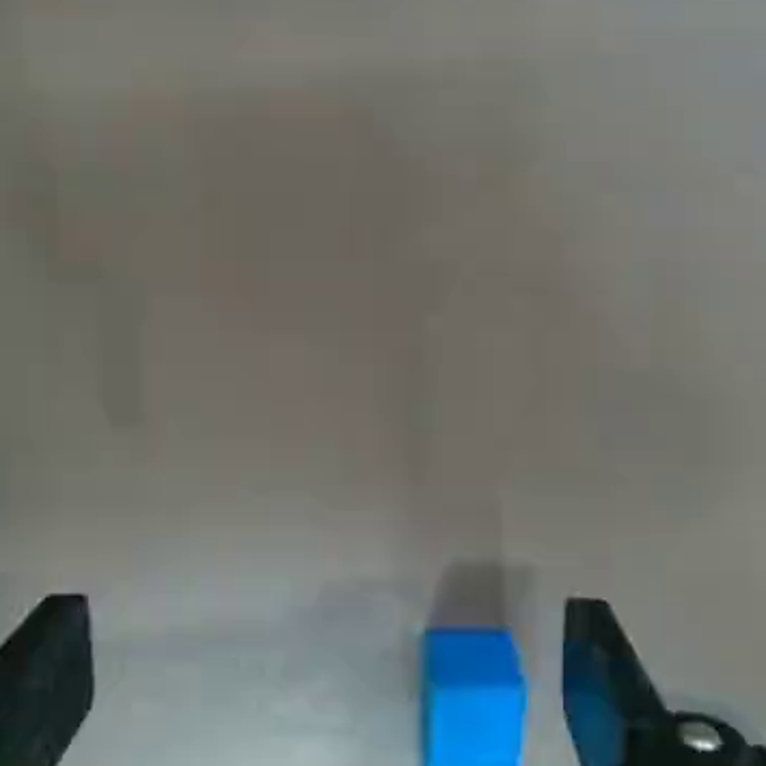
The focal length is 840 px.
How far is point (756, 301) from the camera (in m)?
0.16
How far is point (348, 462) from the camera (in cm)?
17.2
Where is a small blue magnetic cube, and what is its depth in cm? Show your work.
Position in the image: (471, 680)
Endpoints: (423, 699), (525, 699)
Apparent span = 525 − 423 = 102 px
Actual span ≈ 2.0 cm
Distance from the camera = focal length × actual span / apparent span = 840 × 2.0 / 102 = 16.5 cm
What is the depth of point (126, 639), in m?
0.18
